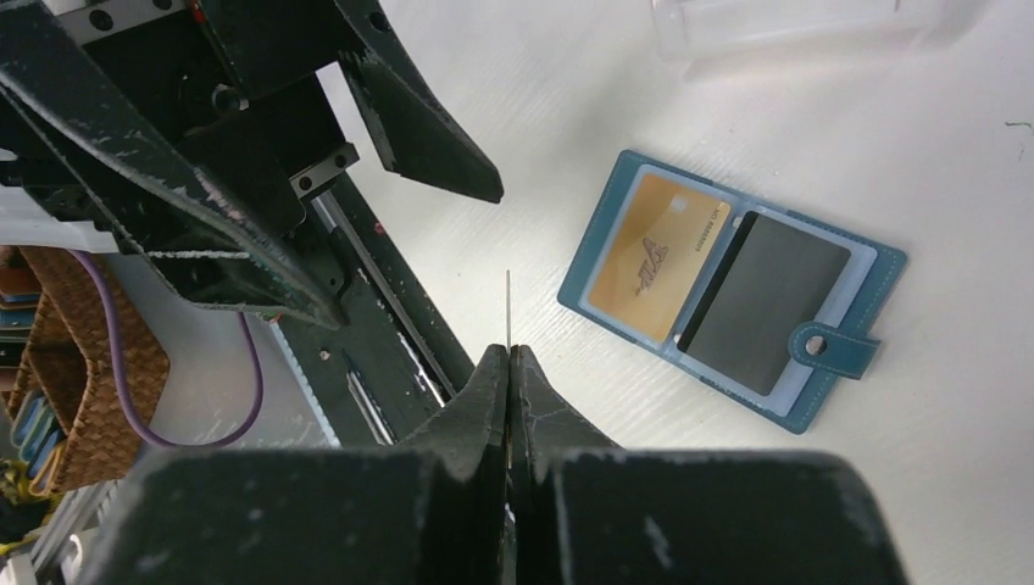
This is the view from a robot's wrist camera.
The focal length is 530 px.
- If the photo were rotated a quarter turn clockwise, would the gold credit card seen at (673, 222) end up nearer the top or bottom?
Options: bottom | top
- bottom
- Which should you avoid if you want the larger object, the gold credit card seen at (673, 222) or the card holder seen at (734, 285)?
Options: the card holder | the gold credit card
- the gold credit card
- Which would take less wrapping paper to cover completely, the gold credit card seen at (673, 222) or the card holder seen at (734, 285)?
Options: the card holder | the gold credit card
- the gold credit card
